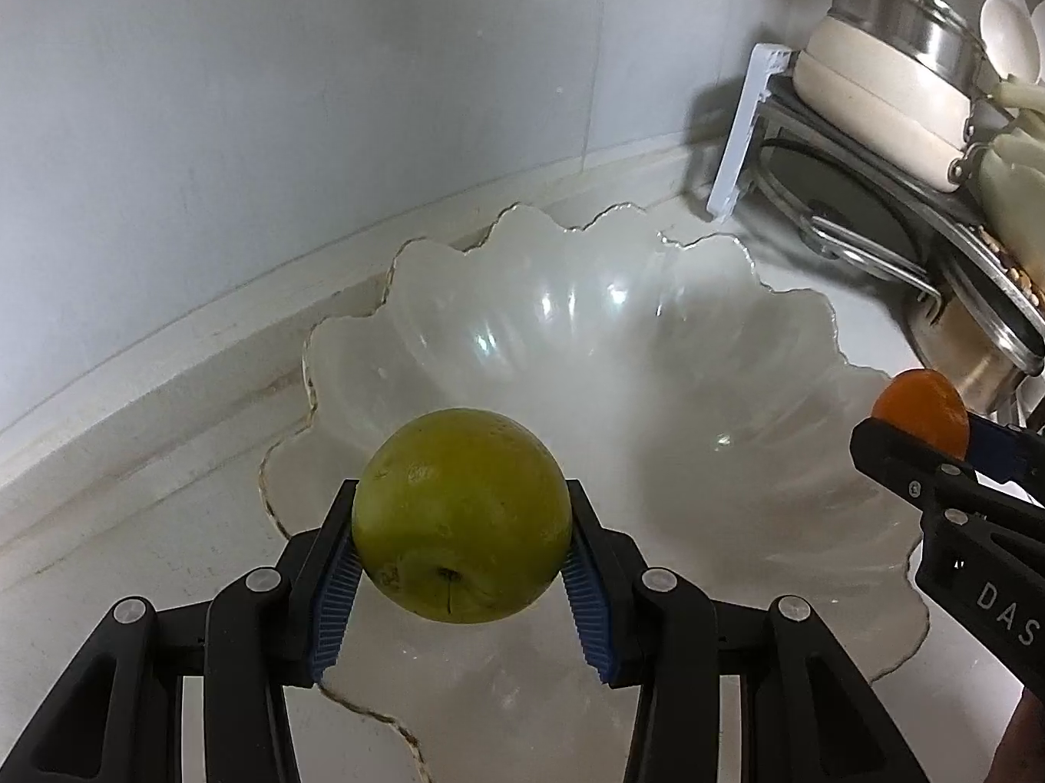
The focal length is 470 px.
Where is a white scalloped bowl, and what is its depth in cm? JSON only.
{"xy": [702, 401], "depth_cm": 23.1}
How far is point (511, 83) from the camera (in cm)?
22.9
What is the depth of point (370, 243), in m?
0.250
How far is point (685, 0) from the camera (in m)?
0.244
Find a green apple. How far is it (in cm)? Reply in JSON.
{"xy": [463, 508], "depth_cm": 8.3}
